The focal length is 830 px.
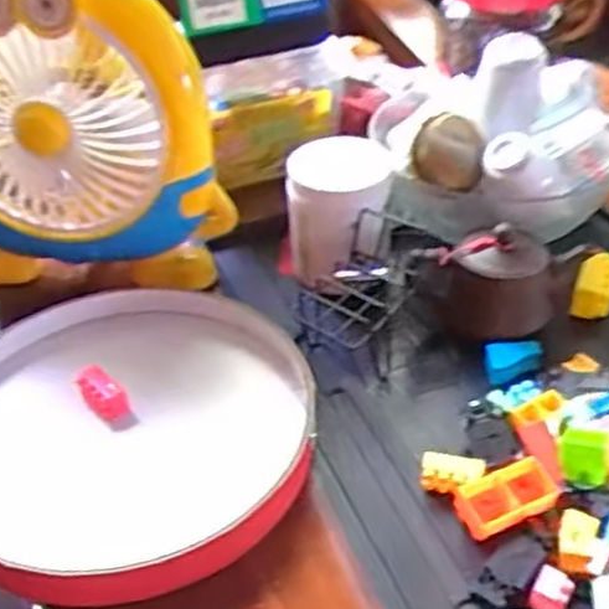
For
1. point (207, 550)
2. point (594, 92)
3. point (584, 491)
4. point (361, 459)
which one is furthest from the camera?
point (594, 92)

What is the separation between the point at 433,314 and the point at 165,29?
0.993 ft

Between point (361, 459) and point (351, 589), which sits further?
point (361, 459)

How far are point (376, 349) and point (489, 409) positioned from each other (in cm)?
12.2

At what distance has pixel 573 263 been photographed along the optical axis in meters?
0.681

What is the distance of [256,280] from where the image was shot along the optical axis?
2.531 feet

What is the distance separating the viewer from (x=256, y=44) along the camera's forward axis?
76.6 cm

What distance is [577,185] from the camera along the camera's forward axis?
0.707m

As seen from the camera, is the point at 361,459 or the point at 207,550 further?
the point at 361,459

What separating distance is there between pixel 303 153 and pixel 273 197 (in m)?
0.107

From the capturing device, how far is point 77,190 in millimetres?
682

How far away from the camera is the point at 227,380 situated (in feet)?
2.101

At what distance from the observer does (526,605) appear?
1.610 ft

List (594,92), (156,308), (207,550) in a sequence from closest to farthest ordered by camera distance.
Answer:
(207,550) → (156,308) → (594,92)

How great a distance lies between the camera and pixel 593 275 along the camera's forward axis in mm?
684

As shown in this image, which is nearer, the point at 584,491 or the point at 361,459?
the point at 584,491

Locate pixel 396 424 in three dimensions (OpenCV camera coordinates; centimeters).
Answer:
(6.9, 9.0, 62.0)

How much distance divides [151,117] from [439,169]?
0.802 ft

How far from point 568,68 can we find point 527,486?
40.4 cm

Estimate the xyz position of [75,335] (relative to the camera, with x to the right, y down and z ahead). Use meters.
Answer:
(-0.177, 0.024, 0.645)

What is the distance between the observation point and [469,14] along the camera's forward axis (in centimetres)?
85.5

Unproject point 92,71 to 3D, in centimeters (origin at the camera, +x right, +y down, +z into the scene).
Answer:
(-17.2, -18.9, 67.9)

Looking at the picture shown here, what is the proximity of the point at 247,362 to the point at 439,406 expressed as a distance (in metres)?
0.151
